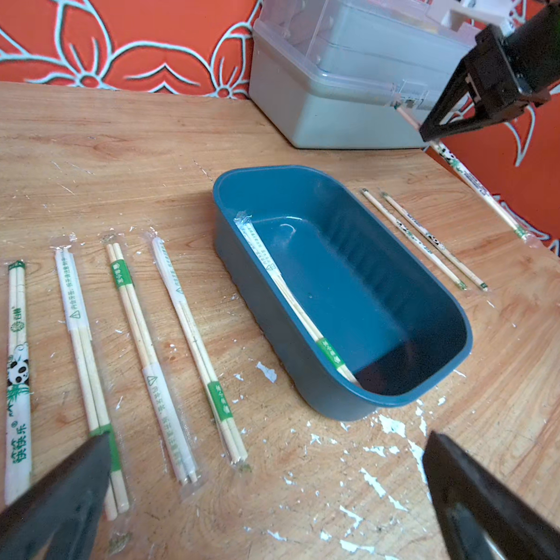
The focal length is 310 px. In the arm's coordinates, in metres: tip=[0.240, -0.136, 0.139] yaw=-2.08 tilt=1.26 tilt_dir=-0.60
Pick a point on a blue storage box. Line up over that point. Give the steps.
Blue storage box: pixel (379, 306)
Where the gripper would land: (204, 523)
Offset right in the image ≈ 0.158 m
Offset up in the image ≈ 0.178 m
Image right, in the arm's axes = (cos(yaw), sin(yaw)) = (cos(-2.08), sin(-2.08)) = (-0.487, -0.873)
Image up, in the arm's axes = (-sin(yaw), cos(yaw)) = (0.873, -0.487)
Move = offset right * image right + offset up * image up = 0.158 * (-0.487, -0.873) + 0.178 * (0.873, -0.487) = (0.078, -0.225) m
New position = tip + move = (0.240, -0.136) + (0.078, -0.225) = (0.318, -0.361) m
Distance to move = sqrt(0.078^2 + (-0.225)^2) = 0.238 m
Lined up already (within 0.02 m)? 0.238 >= 0.02, so no
